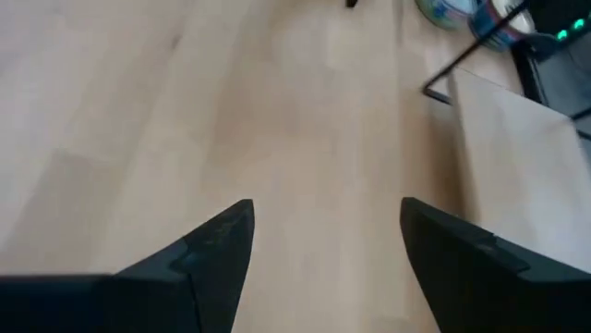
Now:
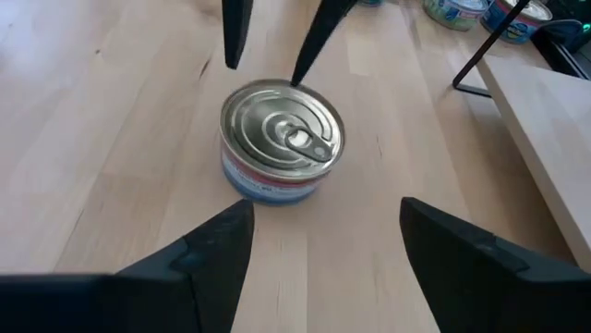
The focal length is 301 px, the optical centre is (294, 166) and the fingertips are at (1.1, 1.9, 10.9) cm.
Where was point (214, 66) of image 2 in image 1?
[185, 41]
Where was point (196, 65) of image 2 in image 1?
[166, 38]
